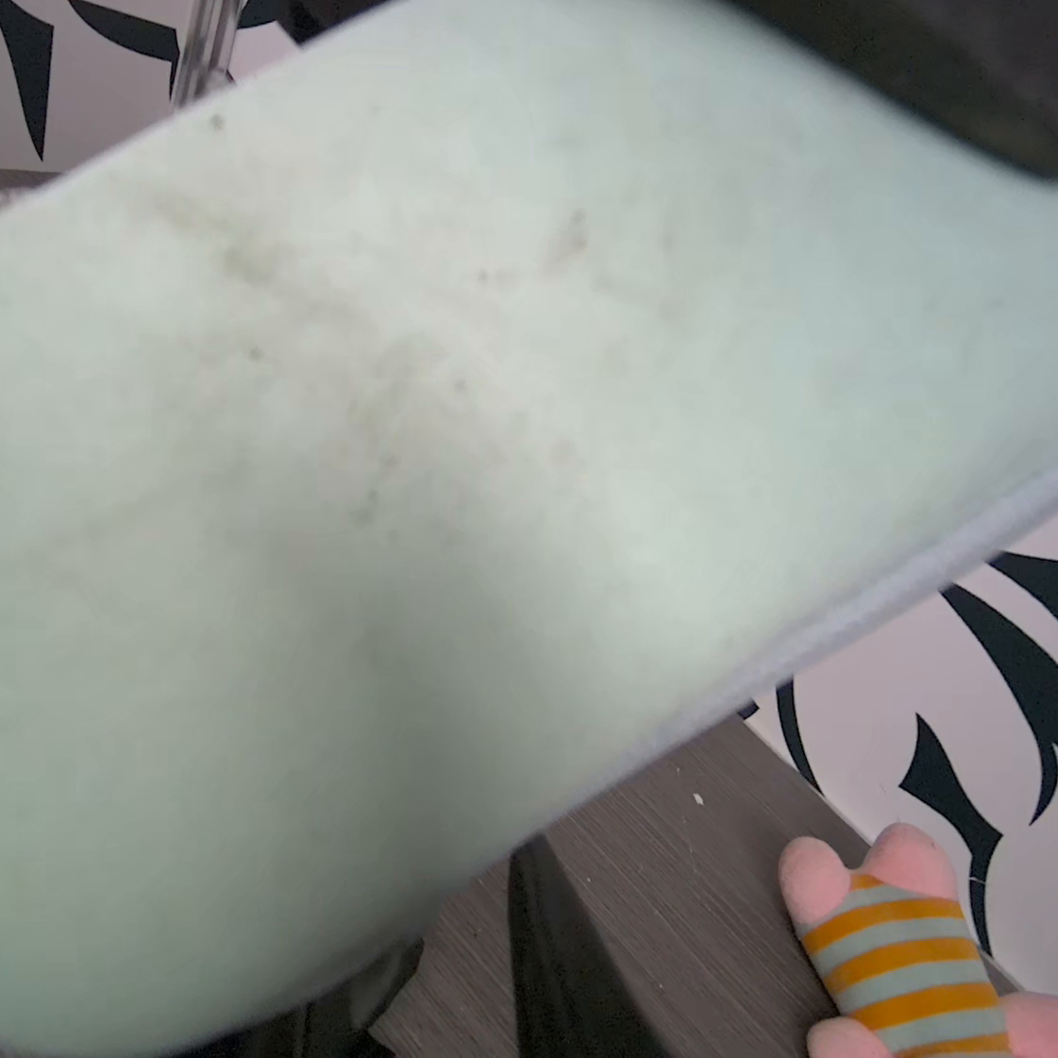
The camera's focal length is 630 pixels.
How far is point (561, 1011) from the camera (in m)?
0.061
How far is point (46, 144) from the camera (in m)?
0.590
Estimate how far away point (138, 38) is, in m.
0.590
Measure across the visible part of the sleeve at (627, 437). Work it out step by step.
True size ≈ 7.9 cm
Edge pixels: (375, 10), (773, 685)
Size in the image = √((773 − 375)² + (685 − 10)²) = 784 px
